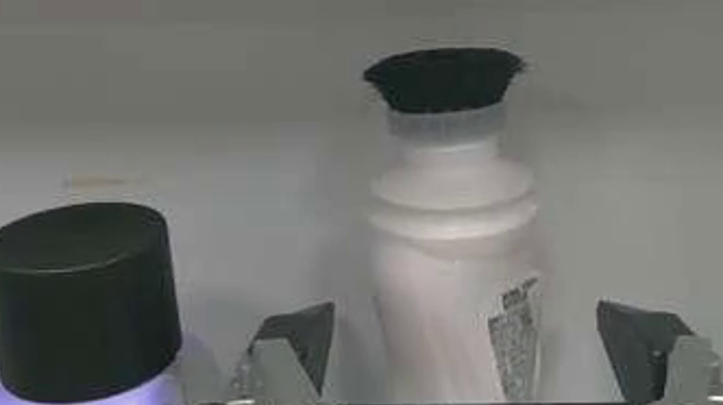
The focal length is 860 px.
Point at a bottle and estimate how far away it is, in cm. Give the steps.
Location: (451, 214)
Edge pixels: (376, 231), (533, 222)
Size in pixels = sqrt((533 - 376)^2 + (231 - 222)^2) = 157 px
Physical size: about 3.5 cm
Distance = focal length * physical size / size in pixels = 860 * 3.5 / 157 = 19.2 cm
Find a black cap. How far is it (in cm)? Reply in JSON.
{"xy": [79, 275], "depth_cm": 15.0}
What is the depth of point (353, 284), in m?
0.23
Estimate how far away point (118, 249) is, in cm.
15.8
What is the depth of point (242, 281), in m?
0.23
